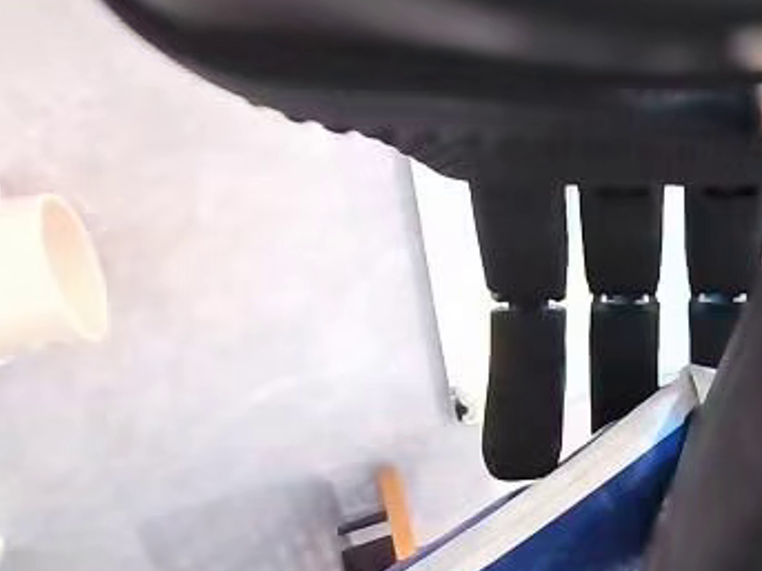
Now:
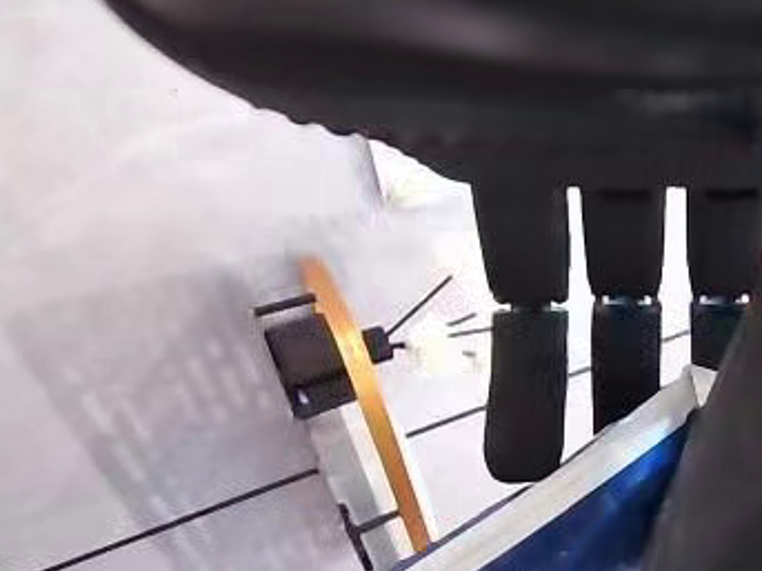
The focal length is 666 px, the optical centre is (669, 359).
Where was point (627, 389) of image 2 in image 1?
on the gripper
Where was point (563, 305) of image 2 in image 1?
on the gripper
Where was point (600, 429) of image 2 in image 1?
on the gripper
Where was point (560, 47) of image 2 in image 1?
on the gripper
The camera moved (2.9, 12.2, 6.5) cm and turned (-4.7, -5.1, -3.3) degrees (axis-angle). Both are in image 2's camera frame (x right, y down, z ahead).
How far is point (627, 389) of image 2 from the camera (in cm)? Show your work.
In image 1: it moves with the camera, so can't triangulate
Depth ~ 7.4 cm
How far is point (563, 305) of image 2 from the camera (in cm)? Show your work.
In image 1: it moves with the camera, so can't triangulate
Depth ~ 6.1 cm
